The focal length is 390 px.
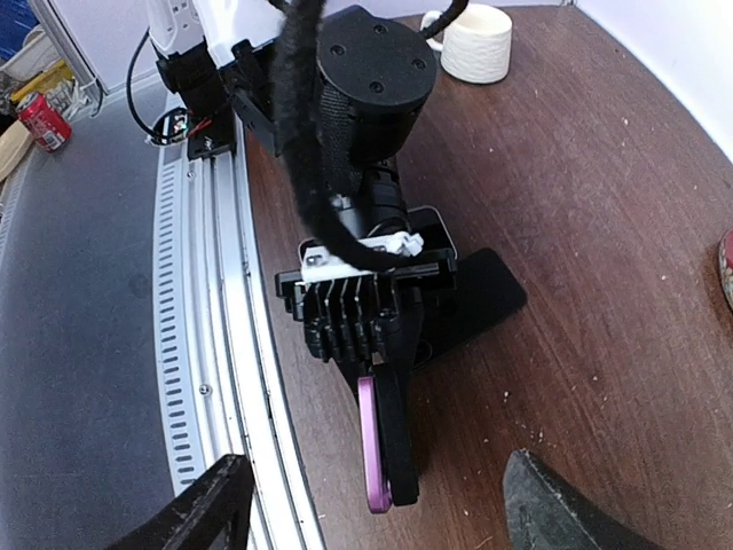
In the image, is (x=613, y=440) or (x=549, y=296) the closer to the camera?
(x=613, y=440)

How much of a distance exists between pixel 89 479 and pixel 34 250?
1.162 feet

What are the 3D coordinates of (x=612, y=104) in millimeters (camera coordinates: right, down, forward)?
(360, -251, 469)

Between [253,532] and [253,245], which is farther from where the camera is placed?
[253,245]

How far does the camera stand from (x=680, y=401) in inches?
11.30

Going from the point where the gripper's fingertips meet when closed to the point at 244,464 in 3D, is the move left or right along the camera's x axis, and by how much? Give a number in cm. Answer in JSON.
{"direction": "left", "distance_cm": 3.5}

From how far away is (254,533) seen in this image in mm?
272

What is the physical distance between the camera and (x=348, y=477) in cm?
29.3

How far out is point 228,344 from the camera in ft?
1.16

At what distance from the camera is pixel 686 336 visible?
31.5 centimetres

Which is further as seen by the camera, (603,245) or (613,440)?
(603,245)

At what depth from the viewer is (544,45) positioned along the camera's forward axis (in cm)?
54.3

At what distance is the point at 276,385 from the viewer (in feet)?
1.09

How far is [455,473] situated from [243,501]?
25.3 cm

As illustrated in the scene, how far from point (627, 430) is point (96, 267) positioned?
0.61 metres

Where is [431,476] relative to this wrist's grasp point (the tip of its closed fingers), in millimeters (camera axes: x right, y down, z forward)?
(47, 114, 197)

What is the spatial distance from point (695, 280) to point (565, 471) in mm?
271

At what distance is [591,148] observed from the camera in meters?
0.43

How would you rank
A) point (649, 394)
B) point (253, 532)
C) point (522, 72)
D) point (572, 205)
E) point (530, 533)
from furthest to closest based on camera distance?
1. point (522, 72)
2. point (572, 205)
3. point (649, 394)
4. point (253, 532)
5. point (530, 533)

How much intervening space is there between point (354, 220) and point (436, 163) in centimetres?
25.0

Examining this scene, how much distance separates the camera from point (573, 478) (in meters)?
0.27

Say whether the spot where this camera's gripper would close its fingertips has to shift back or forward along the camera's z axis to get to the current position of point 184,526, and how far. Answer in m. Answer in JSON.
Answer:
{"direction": "back", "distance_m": 0.034}

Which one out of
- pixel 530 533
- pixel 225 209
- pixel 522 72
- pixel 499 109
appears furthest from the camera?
pixel 522 72

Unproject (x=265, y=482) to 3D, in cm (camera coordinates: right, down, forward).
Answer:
(-9.2, 18.1, 29.3)

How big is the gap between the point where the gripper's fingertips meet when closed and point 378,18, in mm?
193

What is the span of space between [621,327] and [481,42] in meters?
0.38

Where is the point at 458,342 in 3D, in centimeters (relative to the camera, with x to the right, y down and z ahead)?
(7.6, 6.1, 33.3)
